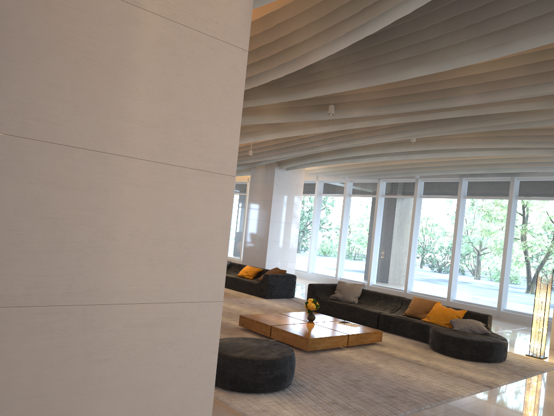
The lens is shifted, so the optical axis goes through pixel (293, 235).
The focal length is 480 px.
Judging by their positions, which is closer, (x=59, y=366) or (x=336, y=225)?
(x=59, y=366)

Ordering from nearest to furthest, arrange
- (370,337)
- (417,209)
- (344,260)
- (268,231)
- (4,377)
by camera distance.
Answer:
(4,377)
(370,337)
(417,209)
(268,231)
(344,260)

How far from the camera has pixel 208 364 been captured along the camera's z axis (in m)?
2.36

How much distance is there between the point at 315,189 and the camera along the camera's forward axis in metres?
17.3

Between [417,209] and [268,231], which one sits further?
[268,231]

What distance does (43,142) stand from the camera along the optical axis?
5.92 ft

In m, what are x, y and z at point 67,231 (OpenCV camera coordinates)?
(-0.89, -0.02, 1.89)

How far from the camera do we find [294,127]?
367 inches

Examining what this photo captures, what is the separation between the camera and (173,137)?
215 centimetres

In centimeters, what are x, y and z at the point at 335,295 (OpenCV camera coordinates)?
(86, 123, 986)

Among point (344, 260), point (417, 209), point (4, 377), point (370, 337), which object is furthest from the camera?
point (344, 260)

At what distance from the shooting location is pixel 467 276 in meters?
12.7

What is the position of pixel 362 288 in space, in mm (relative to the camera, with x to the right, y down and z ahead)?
(1437, 1105, 9970)

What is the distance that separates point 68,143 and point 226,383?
131 inches

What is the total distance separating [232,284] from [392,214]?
5.60 metres

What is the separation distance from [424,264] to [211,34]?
1232 centimetres

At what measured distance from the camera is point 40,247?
5.99ft

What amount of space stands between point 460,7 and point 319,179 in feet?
40.5

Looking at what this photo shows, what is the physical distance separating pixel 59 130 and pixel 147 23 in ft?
1.99

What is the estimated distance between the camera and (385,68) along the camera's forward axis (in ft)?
18.5

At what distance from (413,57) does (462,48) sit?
0.63 metres

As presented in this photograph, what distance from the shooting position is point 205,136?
226 cm
